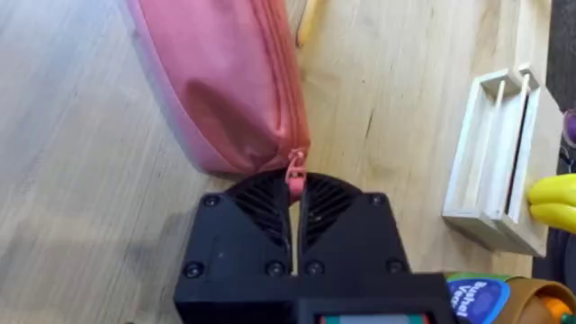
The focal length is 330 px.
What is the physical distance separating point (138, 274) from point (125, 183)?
5.8cm

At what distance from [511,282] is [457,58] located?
0.852ft

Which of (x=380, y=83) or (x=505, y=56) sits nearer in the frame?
(x=380, y=83)

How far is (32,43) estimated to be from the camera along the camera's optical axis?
194 mm

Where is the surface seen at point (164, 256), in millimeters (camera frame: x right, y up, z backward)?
(-84, -66, -218)

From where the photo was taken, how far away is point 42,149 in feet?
0.627

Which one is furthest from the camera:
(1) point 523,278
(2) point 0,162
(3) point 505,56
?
(3) point 505,56

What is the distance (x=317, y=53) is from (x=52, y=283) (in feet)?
0.832

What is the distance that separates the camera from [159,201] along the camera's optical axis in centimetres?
22.0

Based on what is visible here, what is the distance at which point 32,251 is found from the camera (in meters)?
0.185

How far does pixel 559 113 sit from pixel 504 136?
84mm

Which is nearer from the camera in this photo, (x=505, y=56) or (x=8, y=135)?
(x=8, y=135)

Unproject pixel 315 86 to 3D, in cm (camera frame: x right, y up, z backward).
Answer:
(2.1, 6.2, -29.1)

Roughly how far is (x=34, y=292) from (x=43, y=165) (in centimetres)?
7.1

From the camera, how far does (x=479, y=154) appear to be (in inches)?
15.04

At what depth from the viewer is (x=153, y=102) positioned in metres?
0.224

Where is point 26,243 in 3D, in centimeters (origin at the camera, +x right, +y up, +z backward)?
(-14.8, -4.8, -18.4)

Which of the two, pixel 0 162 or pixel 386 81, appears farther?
pixel 386 81

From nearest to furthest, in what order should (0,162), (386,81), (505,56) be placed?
(0,162)
(386,81)
(505,56)

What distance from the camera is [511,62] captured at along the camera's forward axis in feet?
1.525

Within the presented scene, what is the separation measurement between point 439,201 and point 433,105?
106mm

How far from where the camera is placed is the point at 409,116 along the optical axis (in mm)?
349

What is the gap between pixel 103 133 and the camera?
207 mm
